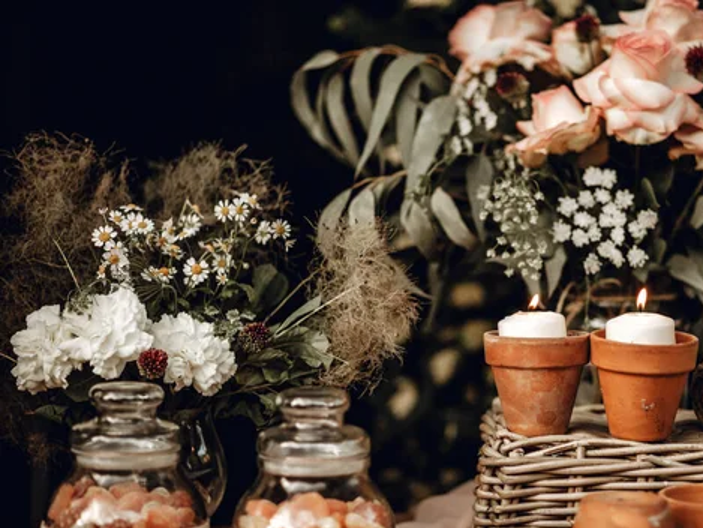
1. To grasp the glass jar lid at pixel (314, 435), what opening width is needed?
7 cm
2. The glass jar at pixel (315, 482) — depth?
127 cm
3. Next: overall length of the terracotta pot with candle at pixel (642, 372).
11 cm
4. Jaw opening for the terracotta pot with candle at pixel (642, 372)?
7 cm
